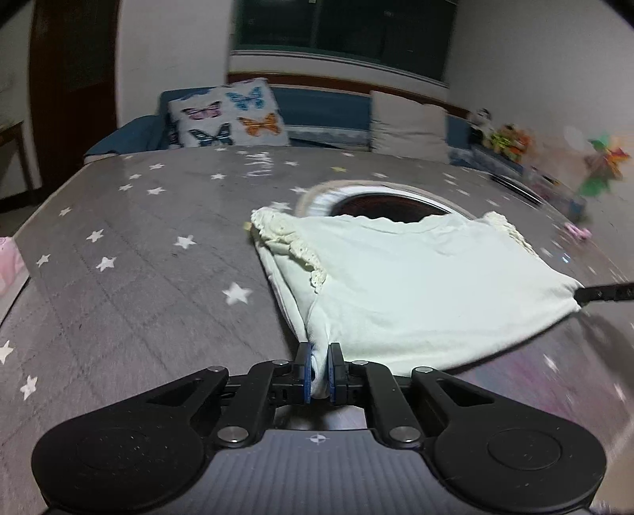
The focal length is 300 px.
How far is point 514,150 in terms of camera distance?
171.2 cm

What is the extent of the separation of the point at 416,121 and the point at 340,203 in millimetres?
1768

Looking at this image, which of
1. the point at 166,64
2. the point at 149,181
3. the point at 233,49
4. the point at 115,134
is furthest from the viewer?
the point at 233,49

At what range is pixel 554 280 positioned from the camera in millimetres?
276

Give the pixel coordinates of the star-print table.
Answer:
(138,246)

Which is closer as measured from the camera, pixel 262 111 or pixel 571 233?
pixel 571 233

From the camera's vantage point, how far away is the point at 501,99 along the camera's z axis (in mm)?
1758

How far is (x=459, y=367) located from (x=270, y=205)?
30.0 cm

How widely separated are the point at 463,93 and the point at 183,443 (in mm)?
3140

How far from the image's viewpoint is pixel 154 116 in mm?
1423

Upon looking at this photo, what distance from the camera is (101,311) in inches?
8.22

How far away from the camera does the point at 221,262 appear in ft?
0.918

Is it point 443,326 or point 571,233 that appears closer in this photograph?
point 443,326

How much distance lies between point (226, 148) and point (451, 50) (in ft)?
10.098

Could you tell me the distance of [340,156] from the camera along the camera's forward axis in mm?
590

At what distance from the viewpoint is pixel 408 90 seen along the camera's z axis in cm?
234.0

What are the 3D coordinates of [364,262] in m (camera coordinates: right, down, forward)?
(0.040, -0.014, 0.261)

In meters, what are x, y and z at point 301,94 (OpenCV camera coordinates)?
(-0.123, -1.190, 1.646)
